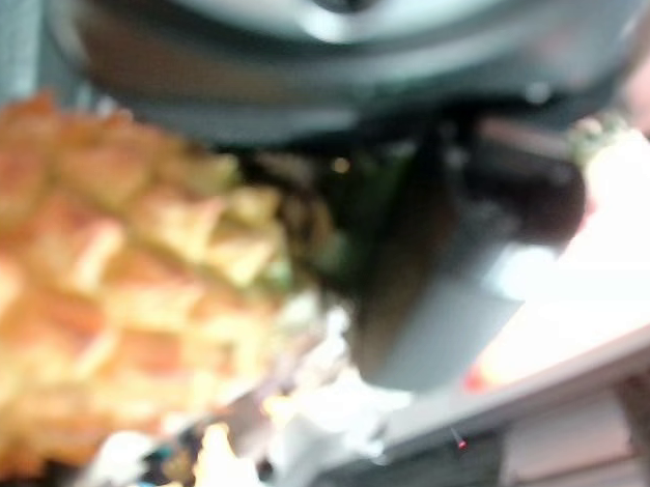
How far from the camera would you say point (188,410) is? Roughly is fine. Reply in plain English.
87 millimeters from the camera.

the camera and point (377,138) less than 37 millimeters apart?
No.

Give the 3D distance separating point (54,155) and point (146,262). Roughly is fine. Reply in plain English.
The distance is about 39 millimeters.

